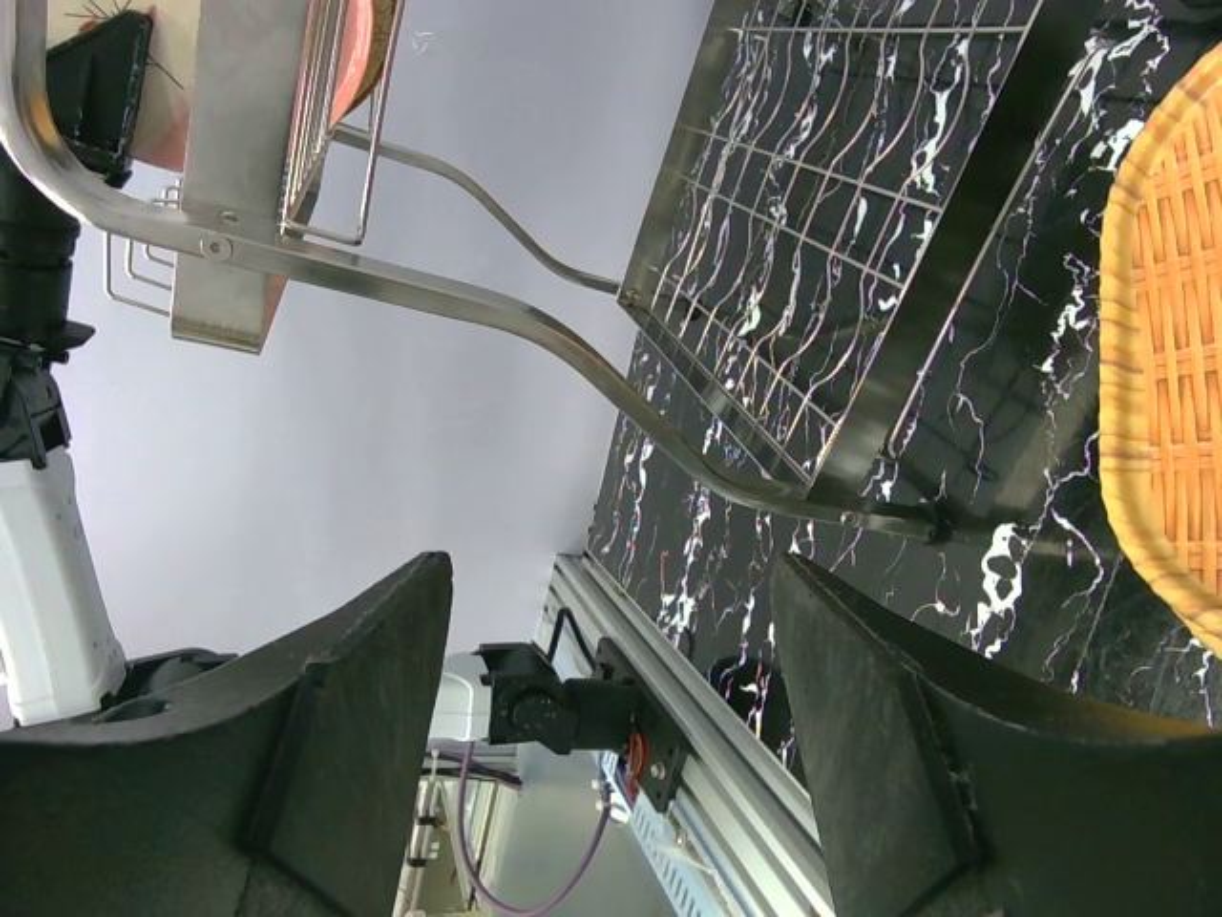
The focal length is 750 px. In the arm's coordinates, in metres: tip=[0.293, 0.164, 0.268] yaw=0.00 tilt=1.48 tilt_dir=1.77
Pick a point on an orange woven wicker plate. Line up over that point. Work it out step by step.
Orange woven wicker plate: pixel (1159, 310)
Going straight down, the gripper lands: right of the image
Gap right in the image ≈ 0.026 m (measured in the arm's xy plane; from this camera angle, the point appears left of the landing spot)
Gap up in the image ≈ 0.112 m
Image right, in the arm's axes = (cos(yaw), sin(yaw)) = (cos(0.00), sin(0.00)) = (1.000, 0.000)
Image up, in the arm's axes = (-sin(yaw), cos(yaw)) = (0.000, 1.000)
Move = gap right * image right + gap up * image up = 0.026 * (1.000, 0.000) + 0.112 * (0.000, 1.000) = (0.026, 0.112) m
Goal = tip + move = (0.293, 0.164) + (0.026, 0.112) = (0.319, 0.276) m
Length of the move = sqrt(0.026^2 + 0.112^2) = 0.115 m
Lined up before the move (within 0.02 m)? 0.115 >= 0.02, so no
